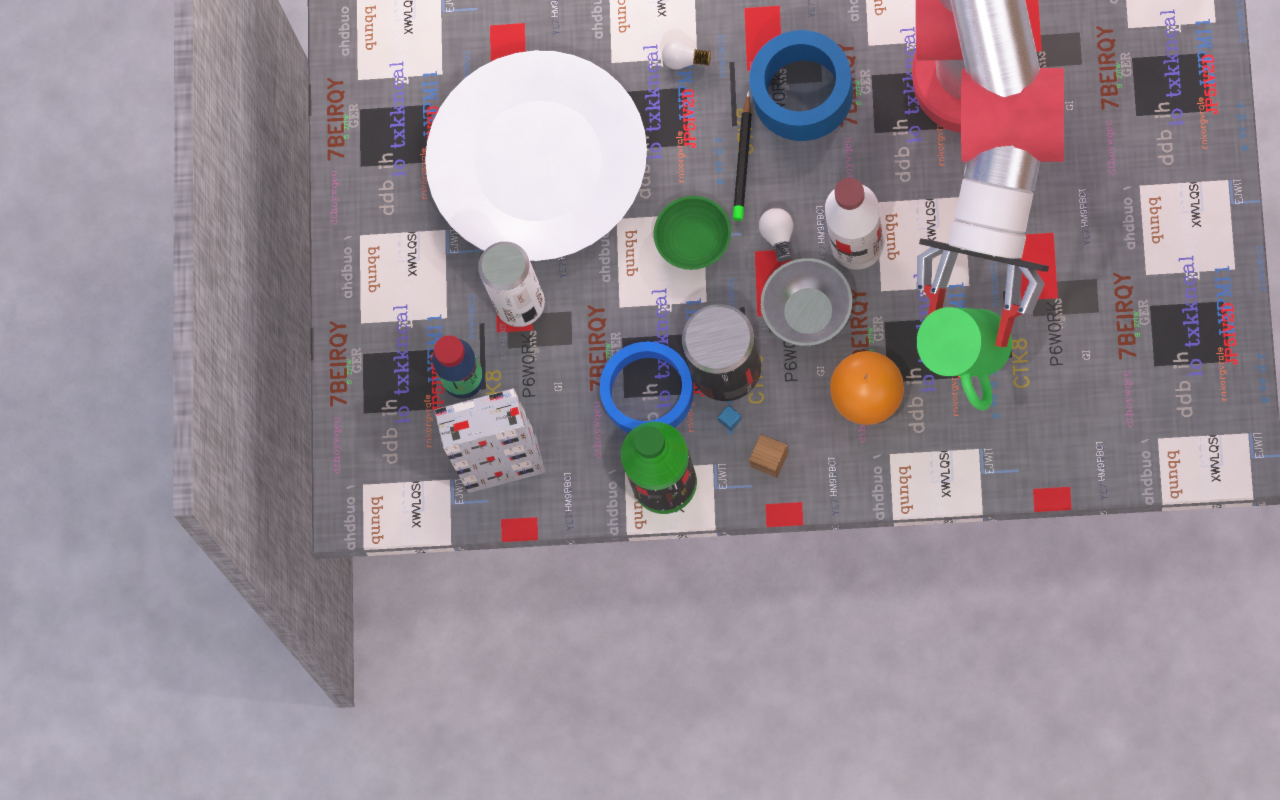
Report the depth value at the plate at [536, 154].

4.19 m

Report the depth value at the bottle at [854, 224].

3.99 m

Report the depth value at the spot at [846, 553].

4.78 m

Report the depth value at the bowl at [692, 232].

4.14 m

Report the depth value at the spot at [1157, 317].

4.07 m

Report the depth value at the spot at [615, 215].

4.14 m

Straight-line distance, the plate at [536, 154] to the bottle at [854, 224]?

0.39 m

Would you say the spot at [522, 450] sits under 5.4 m away from the camera? Return a boolean.

true

